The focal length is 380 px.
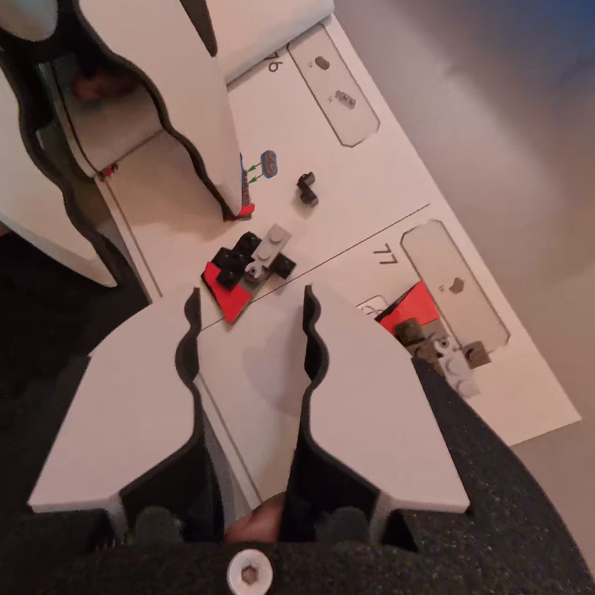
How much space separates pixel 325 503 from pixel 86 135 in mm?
185

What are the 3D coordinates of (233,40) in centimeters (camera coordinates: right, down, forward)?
(-2.8, -10.6, 16.1)

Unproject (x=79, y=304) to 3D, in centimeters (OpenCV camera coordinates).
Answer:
(-9.4, 0.3, 15.2)

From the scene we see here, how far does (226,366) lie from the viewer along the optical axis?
160 millimetres

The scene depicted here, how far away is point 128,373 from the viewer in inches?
3.26

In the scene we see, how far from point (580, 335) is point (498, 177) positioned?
0.06 meters

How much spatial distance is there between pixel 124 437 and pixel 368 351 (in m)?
0.06

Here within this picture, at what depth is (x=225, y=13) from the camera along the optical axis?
16.2 cm

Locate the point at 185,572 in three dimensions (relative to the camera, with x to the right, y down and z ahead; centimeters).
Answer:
(-1.5, 3.6, 4.7)

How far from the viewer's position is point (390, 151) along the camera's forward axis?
0.521 feet

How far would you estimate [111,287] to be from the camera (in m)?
0.15

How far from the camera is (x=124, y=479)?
0.06 meters

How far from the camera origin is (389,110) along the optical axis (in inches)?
6.30

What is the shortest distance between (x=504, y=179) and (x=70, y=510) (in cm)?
16.8

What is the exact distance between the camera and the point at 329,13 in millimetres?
161

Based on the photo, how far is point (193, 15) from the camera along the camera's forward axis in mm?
117
